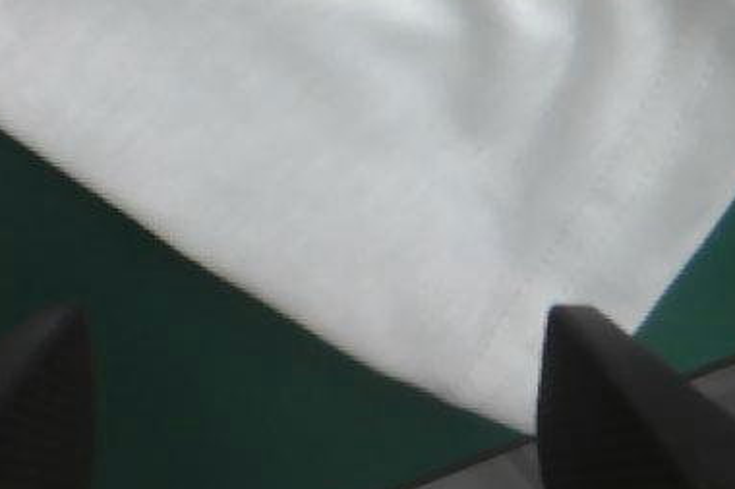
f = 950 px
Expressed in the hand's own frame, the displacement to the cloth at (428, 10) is 19 mm right, 30 mm up and 67 mm forward.
